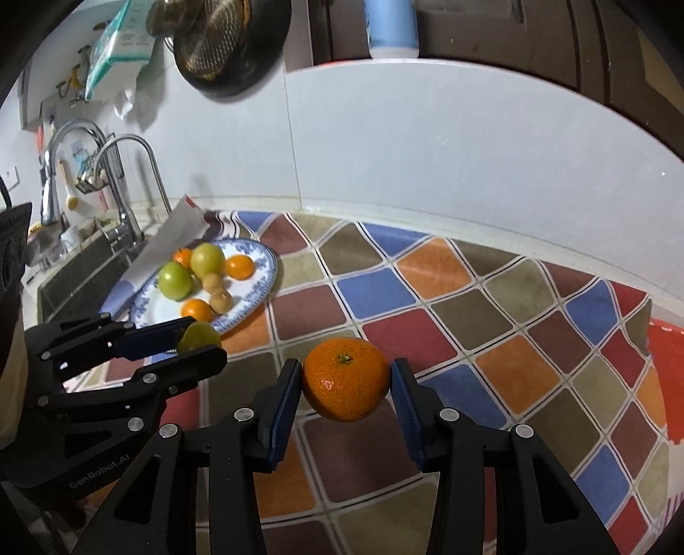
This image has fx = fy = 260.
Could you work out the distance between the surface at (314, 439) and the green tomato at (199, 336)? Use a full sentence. Between the surface at (314, 439) and the green tomato at (199, 336), the distance is 10.8 cm.
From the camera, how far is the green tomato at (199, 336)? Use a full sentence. The estimated depth of the green tomato at (199, 336) from the camera is 13.5 cm.
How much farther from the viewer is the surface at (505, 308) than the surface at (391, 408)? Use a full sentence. The surface at (505, 308) is more remote from the camera than the surface at (391, 408) by 6.8 cm.
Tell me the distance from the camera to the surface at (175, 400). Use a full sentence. The z-distance from the camera to the surface at (175, 400) is 19.0 cm.
